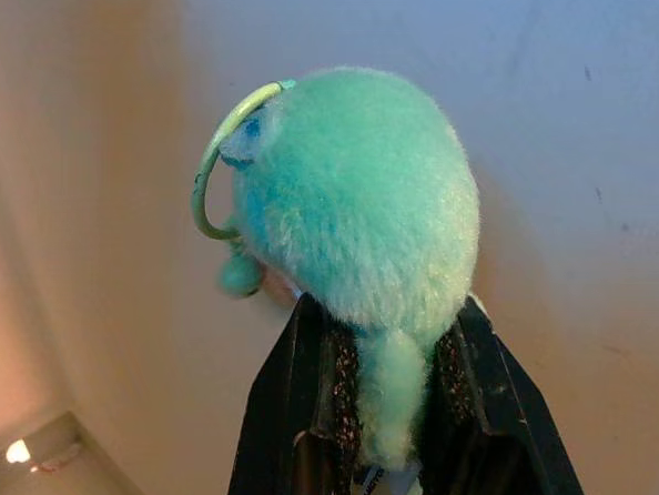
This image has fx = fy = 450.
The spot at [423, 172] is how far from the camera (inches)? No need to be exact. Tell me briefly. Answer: 3 in, roughly.
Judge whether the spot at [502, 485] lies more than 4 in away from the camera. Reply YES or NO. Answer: NO
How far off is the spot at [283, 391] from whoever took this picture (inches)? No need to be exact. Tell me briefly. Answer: Roughly 3 in from the viewpoint.
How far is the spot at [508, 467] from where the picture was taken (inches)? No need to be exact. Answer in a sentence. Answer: It's about 3 in away.
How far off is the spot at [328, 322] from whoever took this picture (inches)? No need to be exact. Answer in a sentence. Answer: It's roughly 3 in from the lens.
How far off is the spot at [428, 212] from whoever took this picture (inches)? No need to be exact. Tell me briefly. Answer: 3 in from the camera.
